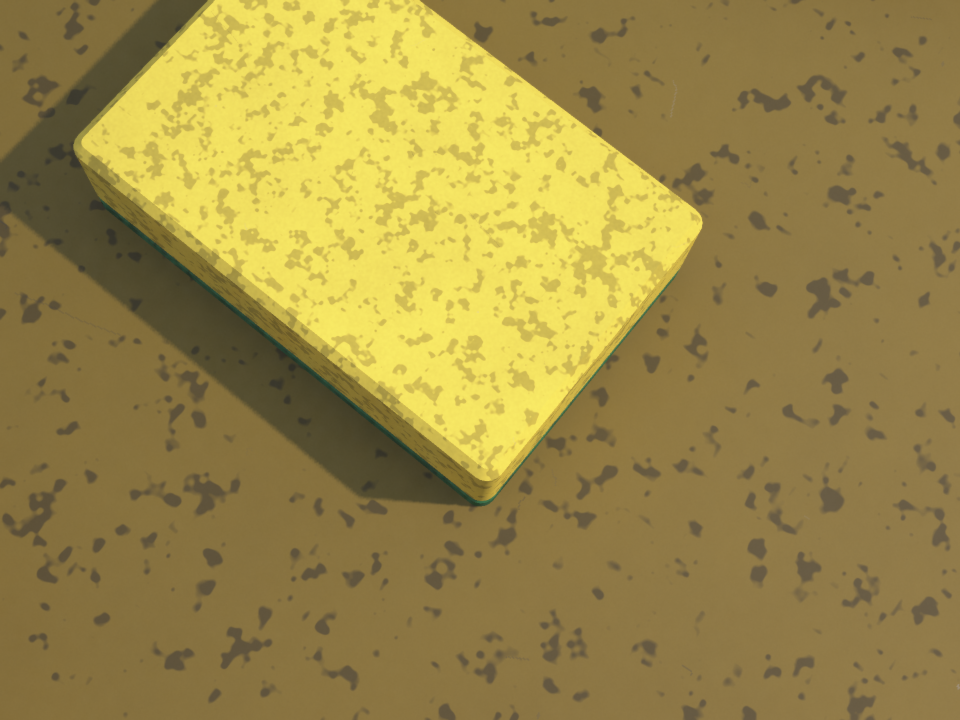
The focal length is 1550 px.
the point at x=316, y=99–the sponge @ x=392, y=217 distance	3 cm
3D distance between the point at x=416, y=83 and the point at x=406, y=600	11 cm
camera-to-sponge @ x=392, y=217 distance	31 cm
